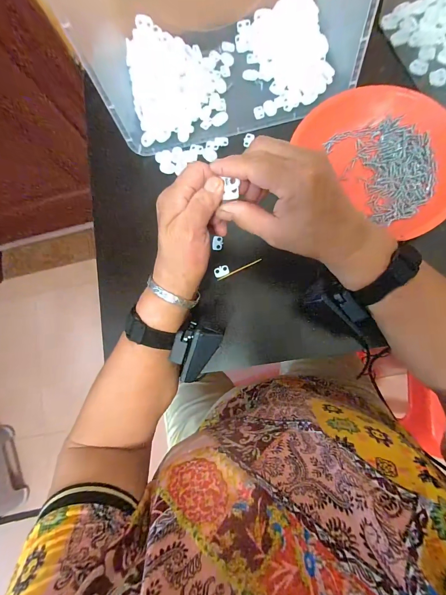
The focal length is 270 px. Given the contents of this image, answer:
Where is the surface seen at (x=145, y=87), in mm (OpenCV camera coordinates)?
(-105, -285, 364)

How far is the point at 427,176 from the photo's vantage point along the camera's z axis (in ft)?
1.039

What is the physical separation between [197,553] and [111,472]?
0.151 m

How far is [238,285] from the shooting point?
13.69 inches

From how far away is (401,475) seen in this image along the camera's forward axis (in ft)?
0.656

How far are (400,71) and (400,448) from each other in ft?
1.468

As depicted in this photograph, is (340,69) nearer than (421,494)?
No

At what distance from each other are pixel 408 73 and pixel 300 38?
147 millimetres

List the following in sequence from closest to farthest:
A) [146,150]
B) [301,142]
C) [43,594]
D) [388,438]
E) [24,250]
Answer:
[43,594], [388,438], [301,142], [146,150], [24,250]

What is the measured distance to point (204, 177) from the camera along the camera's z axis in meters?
0.234

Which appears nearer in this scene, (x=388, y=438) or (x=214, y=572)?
(x=214, y=572)

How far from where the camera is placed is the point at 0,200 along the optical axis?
3.955ft

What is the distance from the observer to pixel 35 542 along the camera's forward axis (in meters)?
0.207

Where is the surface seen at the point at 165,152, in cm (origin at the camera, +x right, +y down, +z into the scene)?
(-7.9, -20.1, 37.2)

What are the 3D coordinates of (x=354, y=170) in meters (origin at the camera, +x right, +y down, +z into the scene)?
(0.165, -0.159, 0.337)

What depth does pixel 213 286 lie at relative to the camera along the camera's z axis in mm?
345

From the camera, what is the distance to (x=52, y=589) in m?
0.174

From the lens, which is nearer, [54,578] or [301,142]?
[54,578]

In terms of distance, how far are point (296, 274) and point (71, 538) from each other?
1.056ft

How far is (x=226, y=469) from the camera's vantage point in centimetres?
23.2

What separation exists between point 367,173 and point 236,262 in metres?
0.196

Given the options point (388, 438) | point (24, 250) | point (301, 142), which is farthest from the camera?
point (24, 250)

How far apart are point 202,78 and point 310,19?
154 mm
